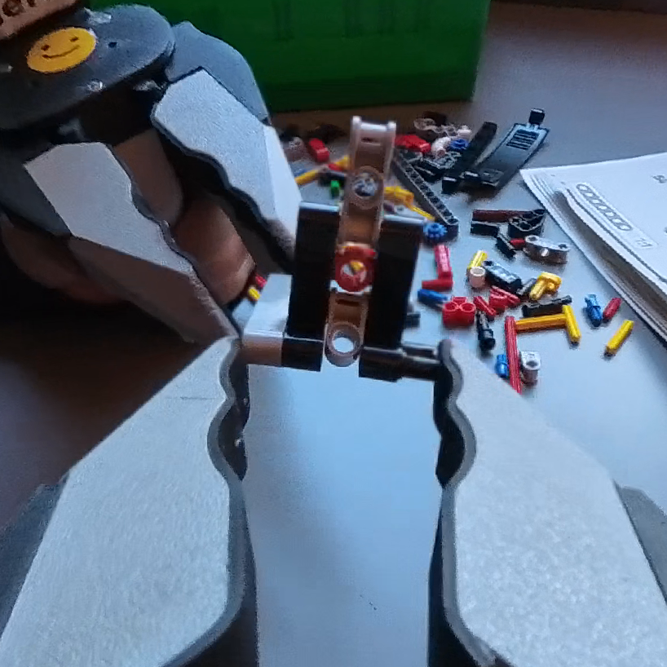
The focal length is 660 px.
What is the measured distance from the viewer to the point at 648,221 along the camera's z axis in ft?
1.16

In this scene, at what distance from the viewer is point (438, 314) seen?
1.054 feet

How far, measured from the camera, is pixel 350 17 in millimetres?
465

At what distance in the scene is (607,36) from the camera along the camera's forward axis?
1.940 ft

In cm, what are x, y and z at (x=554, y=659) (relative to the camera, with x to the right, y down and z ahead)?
(2.3, 3.5, 6.5)

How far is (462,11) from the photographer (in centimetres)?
46.2

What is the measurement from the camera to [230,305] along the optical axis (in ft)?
0.95

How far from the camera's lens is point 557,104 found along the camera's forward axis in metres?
0.49

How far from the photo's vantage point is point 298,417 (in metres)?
0.27

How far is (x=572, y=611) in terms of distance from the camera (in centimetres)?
7.1
